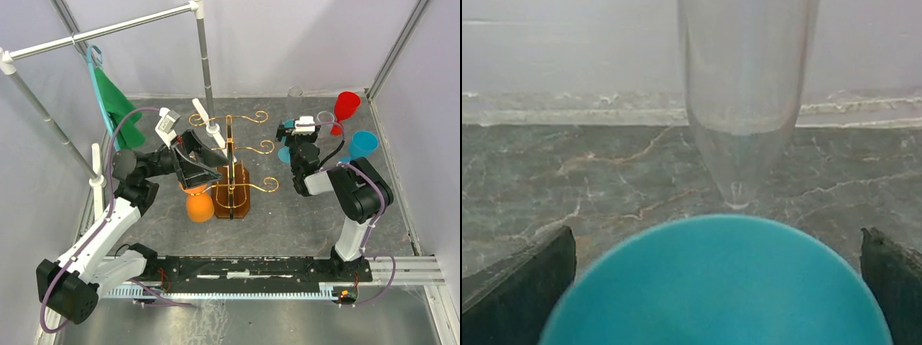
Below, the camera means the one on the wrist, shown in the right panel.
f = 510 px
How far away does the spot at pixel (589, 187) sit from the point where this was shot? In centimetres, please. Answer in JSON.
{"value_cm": 39.9}
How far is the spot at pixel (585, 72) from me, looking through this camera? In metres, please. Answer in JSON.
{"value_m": 0.433}
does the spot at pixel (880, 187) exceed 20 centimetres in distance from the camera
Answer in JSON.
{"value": true}
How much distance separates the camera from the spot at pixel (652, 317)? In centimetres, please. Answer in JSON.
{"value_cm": 13.4}
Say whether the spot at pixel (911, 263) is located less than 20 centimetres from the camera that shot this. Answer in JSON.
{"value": true}
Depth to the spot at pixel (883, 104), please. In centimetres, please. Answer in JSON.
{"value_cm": 45.5}
